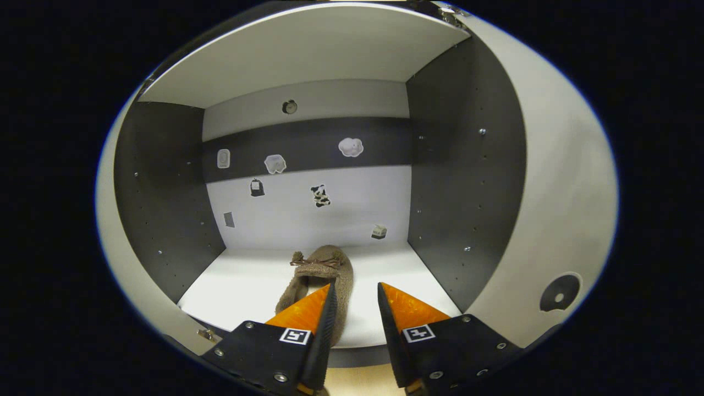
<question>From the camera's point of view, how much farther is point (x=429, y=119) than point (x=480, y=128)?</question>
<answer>Looks like 11.4 cm.</answer>
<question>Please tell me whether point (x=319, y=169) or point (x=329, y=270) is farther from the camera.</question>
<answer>Point (x=319, y=169) is deeper.</answer>
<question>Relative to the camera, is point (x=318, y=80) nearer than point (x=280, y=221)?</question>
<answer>Yes.</answer>
